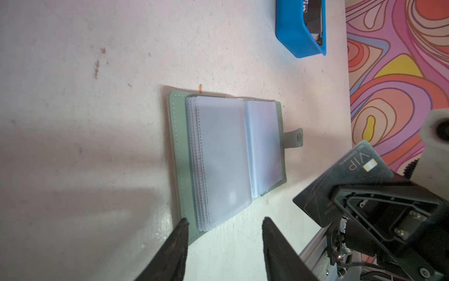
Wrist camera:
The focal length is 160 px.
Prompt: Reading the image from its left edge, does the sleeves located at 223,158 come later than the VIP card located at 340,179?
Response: No

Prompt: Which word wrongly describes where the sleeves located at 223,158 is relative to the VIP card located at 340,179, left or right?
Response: Right

